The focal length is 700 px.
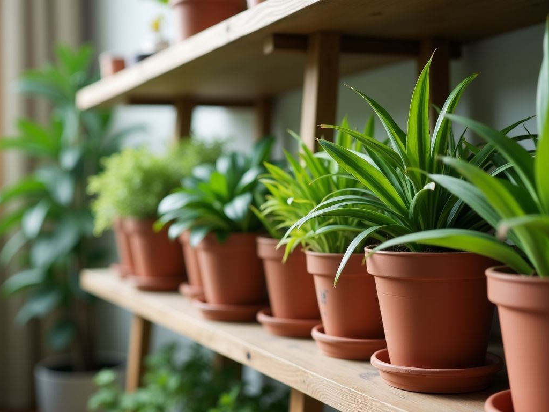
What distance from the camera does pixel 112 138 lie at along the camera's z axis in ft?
9.21

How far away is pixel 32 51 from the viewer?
10.4 ft

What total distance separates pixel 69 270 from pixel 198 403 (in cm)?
148

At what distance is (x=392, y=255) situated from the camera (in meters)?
0.76

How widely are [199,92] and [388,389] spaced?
3.65 ft

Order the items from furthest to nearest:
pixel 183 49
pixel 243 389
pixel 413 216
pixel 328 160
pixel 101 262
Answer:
pixel 101 262
pixel 243 389
pixel 183 49
pixel 328 160
pixel 413 216

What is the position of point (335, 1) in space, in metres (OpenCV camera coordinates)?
(0.08, -0.25, 0.86)

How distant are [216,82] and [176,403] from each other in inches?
28.5

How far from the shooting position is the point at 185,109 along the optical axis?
1865 mm

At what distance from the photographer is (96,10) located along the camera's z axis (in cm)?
326

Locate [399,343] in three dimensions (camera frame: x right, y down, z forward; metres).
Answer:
(0.14, 0.15, 0.79)

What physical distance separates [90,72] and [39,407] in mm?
1549

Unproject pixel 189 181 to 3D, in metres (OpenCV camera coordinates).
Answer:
(-0.17, -0.05, 1.40)

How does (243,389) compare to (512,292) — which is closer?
(512,292)

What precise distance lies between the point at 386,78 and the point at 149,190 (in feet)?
1.96

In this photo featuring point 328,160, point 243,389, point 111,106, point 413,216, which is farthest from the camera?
point 111,106

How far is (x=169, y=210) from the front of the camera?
4.12 feet

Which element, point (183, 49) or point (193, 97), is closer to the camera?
point (183, 49)

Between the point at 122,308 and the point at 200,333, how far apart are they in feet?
5.87

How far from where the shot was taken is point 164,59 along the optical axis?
136cm

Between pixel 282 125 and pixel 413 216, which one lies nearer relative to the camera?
pixel 413 216

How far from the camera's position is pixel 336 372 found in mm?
882

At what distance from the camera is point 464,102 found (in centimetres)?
117
